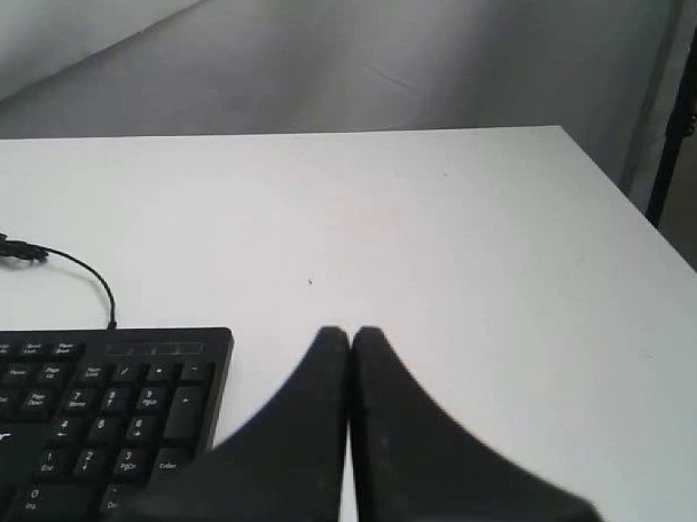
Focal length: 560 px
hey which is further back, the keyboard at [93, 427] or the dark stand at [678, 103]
the dark stand

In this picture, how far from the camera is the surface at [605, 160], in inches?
37.8 inches

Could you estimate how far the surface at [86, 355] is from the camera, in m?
0.338 meters

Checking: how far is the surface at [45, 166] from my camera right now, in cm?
59.7 centimeters

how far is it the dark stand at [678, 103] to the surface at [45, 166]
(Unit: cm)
85.5 centimeters

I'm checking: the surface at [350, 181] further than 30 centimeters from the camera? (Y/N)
Y

